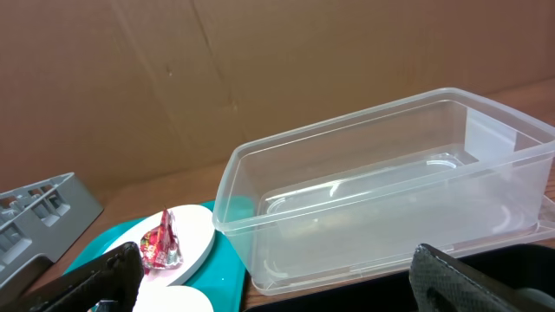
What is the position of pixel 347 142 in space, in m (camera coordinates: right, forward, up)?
(0.108, 0.421, 0.018)

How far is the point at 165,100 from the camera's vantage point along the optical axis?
0.62 m

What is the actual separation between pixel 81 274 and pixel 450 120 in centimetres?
44.3

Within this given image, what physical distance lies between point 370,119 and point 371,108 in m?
0.01

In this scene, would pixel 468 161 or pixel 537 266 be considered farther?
pixel 468 161

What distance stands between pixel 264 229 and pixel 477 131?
11.31 inches

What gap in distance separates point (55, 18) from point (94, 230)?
1.403 feet

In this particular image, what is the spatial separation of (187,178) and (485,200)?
55.9 cm

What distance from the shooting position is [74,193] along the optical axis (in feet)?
1.89

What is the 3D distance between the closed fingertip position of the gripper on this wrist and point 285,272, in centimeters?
22.2

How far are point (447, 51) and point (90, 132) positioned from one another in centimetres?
79.6

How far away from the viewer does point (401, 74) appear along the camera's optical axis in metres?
0.56

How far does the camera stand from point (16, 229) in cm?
45.8

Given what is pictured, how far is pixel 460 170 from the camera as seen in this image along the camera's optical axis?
232mm

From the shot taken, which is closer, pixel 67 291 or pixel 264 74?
pixel 67 291

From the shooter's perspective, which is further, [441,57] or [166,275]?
[441,57]

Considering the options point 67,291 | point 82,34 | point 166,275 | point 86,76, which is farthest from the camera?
point 86,76

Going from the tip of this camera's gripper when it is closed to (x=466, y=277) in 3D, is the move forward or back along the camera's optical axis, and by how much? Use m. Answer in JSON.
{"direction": "back", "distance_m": 0.026}

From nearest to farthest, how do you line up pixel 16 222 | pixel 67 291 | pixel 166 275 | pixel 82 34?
pixel 67 291
pixel 166 275
pixel 16 222
pixel 82 34

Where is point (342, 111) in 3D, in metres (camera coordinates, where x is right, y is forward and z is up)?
(0.144, 0.604, 0.093)

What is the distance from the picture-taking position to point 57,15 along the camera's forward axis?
54.7cm

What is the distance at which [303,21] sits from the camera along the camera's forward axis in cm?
52.7

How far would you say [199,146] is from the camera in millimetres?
665

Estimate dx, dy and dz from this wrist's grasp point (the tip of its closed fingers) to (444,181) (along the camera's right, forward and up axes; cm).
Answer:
(14.2, 13.9, 1.2)

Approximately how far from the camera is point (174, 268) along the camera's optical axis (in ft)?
1.24

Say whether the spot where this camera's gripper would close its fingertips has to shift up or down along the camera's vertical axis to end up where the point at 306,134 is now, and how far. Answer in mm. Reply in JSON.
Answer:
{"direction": "up", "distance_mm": 64}

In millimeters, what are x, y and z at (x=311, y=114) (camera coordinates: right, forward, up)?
(80, 612, 87)
